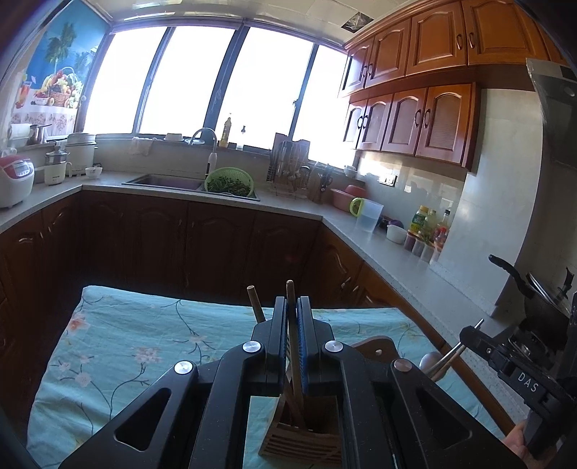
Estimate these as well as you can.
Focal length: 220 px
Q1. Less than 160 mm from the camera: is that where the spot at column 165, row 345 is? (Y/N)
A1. N

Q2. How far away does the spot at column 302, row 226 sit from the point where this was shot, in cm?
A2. 121.0 cm

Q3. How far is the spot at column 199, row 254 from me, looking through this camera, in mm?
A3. 1110 mm

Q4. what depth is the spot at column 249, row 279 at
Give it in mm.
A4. 1255 mm

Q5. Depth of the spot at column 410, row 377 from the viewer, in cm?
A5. 5.4 cm

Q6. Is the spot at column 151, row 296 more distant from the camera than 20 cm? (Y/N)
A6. Y

